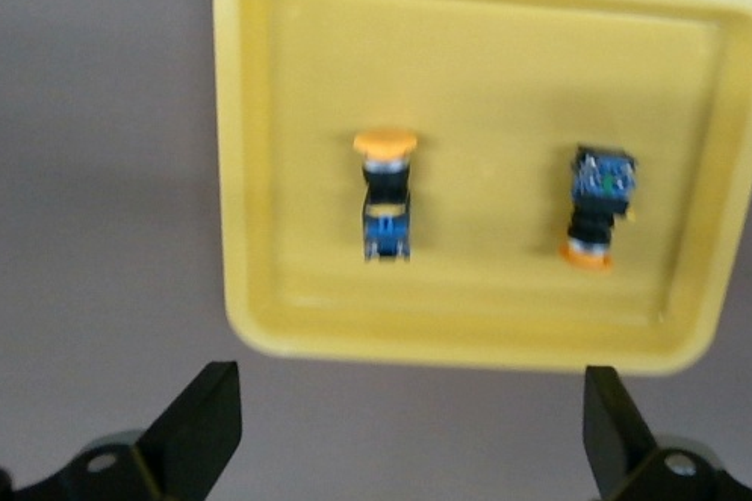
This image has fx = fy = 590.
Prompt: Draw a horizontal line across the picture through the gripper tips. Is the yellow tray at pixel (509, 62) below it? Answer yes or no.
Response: No.

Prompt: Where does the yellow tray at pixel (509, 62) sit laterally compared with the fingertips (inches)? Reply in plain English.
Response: From here, 2 inches to the right.

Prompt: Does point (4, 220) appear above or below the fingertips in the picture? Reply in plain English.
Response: Point (4, 220) appears above the fingertips in the picture.

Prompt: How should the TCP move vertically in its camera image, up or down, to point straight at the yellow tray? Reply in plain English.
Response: In the picture, up.

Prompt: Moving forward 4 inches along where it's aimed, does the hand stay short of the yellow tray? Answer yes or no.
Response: Yes.

